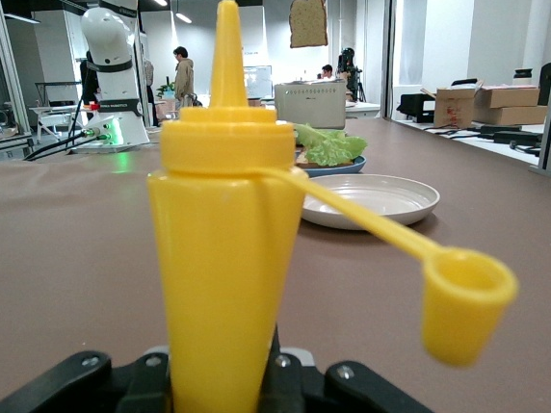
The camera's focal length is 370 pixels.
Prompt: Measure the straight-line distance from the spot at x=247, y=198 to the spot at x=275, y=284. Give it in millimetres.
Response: 28 millimetres

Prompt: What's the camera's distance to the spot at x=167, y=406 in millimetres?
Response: 92 millimetres

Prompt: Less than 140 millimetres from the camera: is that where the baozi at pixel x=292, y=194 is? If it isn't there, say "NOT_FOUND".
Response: NOT_FOUND

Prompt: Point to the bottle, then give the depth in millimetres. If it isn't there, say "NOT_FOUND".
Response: x=228, y=255, 91 millimetres

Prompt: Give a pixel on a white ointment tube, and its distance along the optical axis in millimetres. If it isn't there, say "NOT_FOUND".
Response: NOT_FOUND

